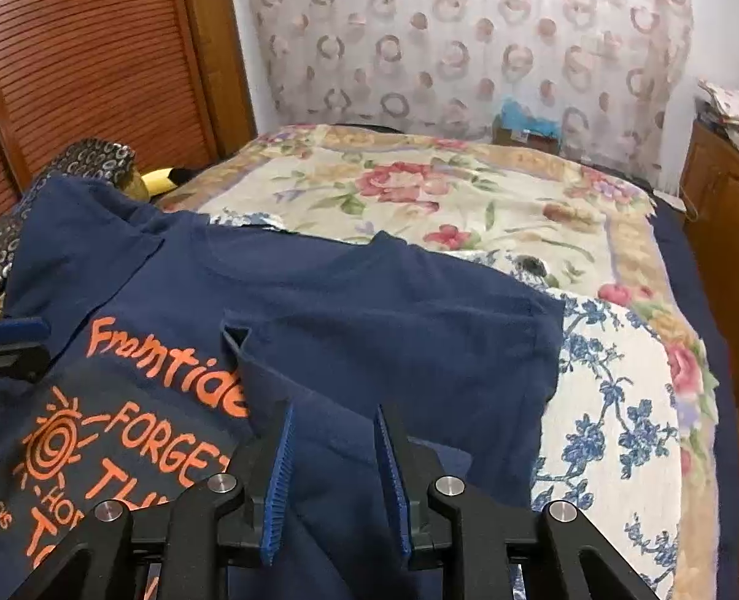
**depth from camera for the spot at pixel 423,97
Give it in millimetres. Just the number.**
1749

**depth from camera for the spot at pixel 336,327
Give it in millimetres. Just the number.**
234

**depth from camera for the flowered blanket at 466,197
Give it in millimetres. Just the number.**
935

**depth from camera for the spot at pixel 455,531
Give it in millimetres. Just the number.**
65

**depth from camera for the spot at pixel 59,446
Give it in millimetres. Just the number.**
170

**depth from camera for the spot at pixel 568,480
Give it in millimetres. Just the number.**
160

